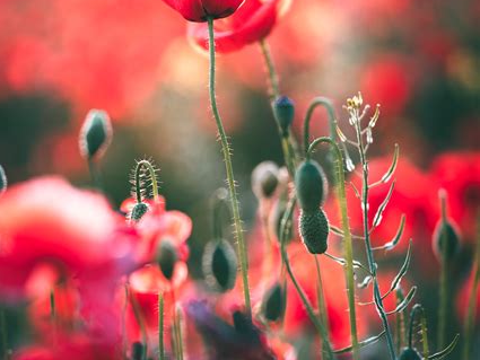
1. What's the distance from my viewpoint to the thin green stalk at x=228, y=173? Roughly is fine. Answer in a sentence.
From the look of it, the thin green stalk at x=228, y=173 is 70 centimetres from the camera.
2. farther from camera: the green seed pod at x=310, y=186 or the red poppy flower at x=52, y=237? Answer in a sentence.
Comparing the red poppy flower at x=52, y=237 and the green seed pod at x=310, y=186, the more distant object is the green seed pod.
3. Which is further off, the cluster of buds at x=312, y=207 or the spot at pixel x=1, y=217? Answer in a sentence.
Measured from the camera, the farther of the cluster of buds at x=312, y=207 and the spot at pixel x=1, y=217 is the cluster of buds at x=312, y=207.
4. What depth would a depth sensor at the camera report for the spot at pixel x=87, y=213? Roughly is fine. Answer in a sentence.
The distance between the lens and the spot at pixel x=87, y=213 is 58 centimetres.
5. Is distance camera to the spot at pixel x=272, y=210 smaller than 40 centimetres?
No
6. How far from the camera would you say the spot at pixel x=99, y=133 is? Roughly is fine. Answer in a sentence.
The z-distance from the camera to the spot at pixel x=99, y=133 is 74 centimetres.
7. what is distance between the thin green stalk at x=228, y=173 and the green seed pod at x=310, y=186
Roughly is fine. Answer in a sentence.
Measured point to point, the thin green stalk at x=228, y=173 and the green seed pod at x=310, y=186 are 4 centimetres apart.
